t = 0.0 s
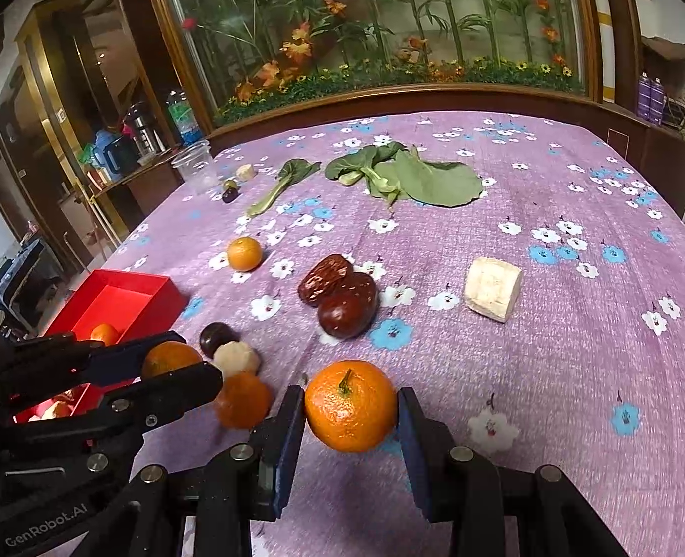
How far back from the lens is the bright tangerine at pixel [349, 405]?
9.8 centimetres

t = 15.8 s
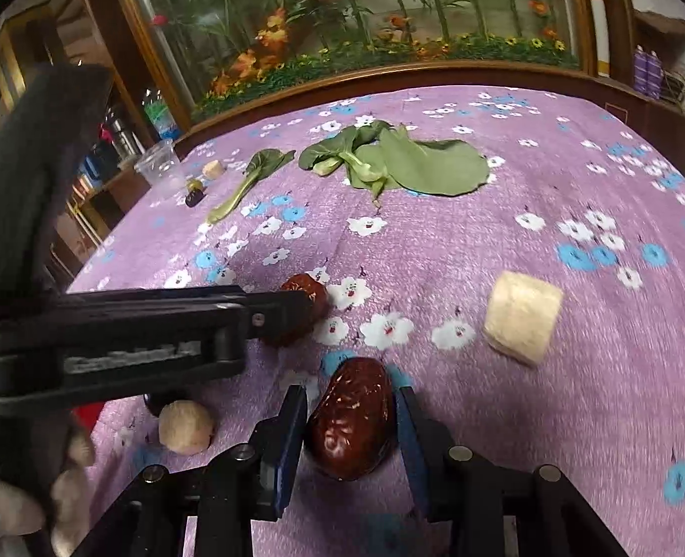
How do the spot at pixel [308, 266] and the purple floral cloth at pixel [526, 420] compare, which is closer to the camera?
The purple floral cloth at pixel [526, 420]

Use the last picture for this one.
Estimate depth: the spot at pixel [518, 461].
9.0 centimetres

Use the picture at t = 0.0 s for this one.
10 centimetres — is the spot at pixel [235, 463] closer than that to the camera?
Yes

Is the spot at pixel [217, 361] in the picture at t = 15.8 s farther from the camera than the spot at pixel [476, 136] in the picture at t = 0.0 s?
No

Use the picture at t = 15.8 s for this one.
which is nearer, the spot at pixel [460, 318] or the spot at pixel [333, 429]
The spot at pixel [333, 429]

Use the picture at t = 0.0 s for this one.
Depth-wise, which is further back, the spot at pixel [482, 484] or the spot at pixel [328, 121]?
The spot at pixel [328, 121]

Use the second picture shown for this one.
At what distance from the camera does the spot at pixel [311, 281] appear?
16.1 centimetres

